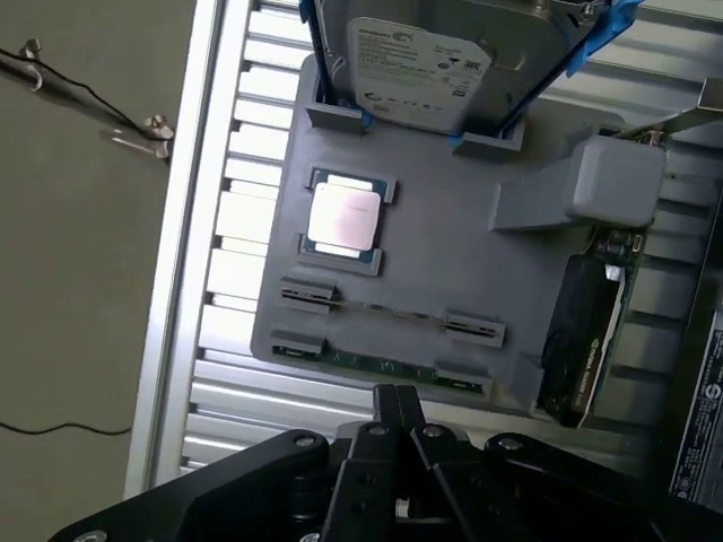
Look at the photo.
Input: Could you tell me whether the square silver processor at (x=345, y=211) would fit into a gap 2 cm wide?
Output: no
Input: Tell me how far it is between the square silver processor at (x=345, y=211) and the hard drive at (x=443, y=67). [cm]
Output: 11 cm
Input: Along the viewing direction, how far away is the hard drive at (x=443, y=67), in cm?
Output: 20 cm
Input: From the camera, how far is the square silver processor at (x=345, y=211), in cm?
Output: 28 cm
